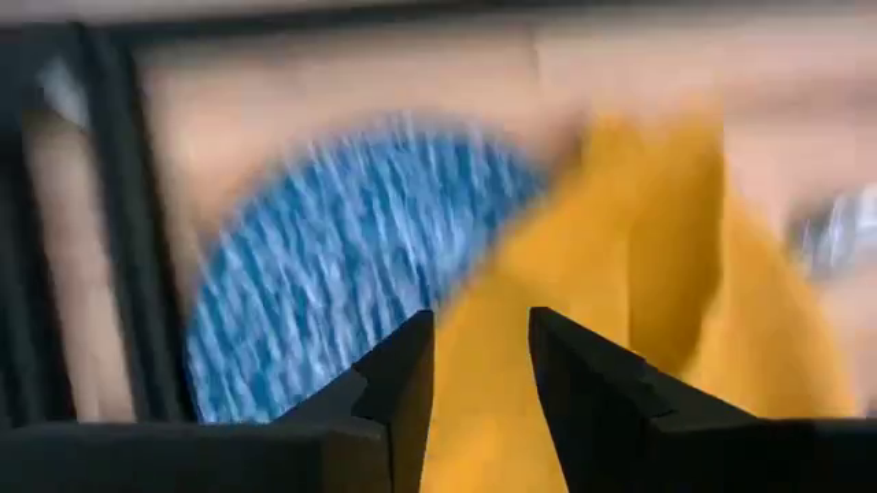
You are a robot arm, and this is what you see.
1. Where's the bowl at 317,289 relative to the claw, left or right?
I'd say left.
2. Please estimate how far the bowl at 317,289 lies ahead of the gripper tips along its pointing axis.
4.2 in along the approach axis.
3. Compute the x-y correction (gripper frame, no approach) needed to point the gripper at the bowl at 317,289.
It's 2.9 in left and 1.5 in down.
